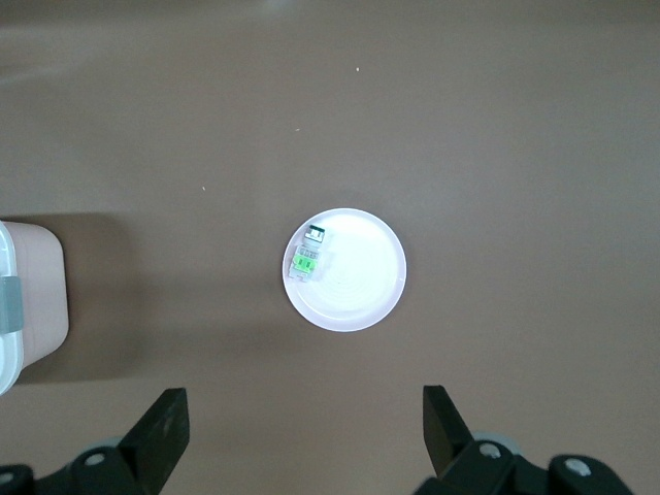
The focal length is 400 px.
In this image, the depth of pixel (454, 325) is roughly 62 centimetres.
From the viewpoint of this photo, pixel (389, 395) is 62 centimetres away.
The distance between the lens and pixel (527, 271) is 62 centimetres.
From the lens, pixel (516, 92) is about 60 centimetres away.
